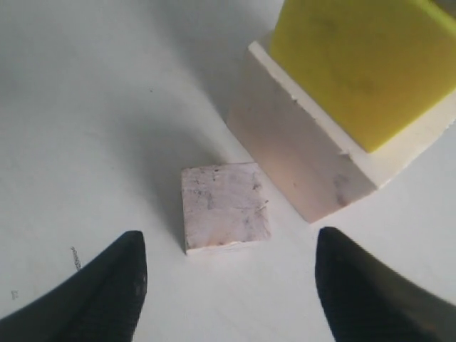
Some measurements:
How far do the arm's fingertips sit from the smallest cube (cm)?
4.5 centimetres
